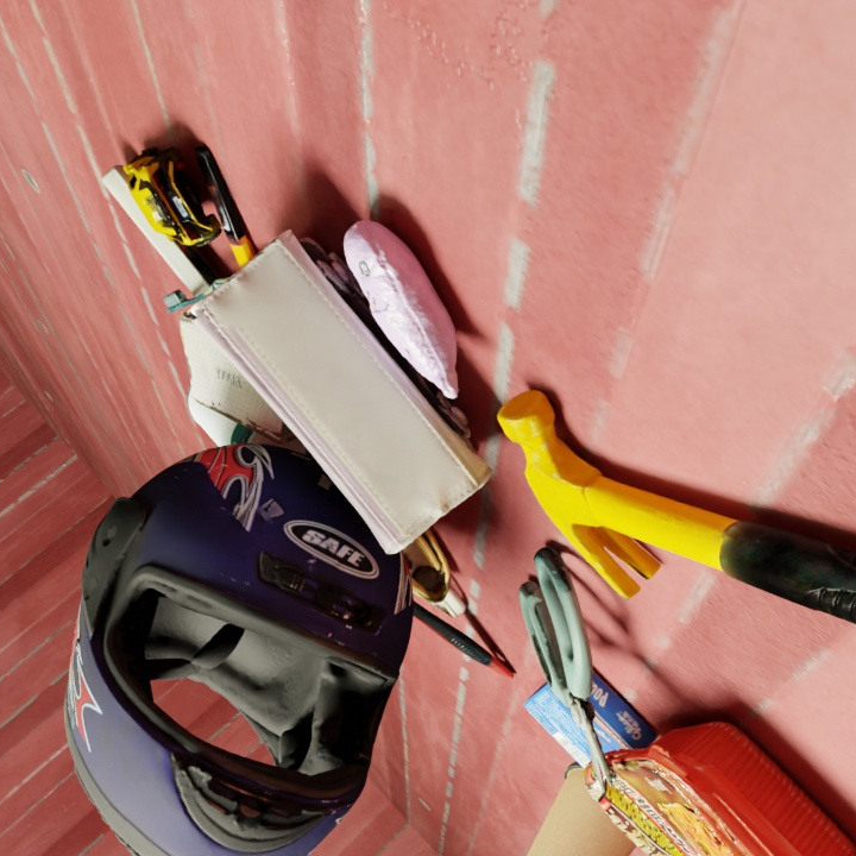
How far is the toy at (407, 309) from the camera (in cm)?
63.4
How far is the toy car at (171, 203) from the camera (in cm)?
83.5
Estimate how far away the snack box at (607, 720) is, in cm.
91.2
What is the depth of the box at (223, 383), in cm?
87.9
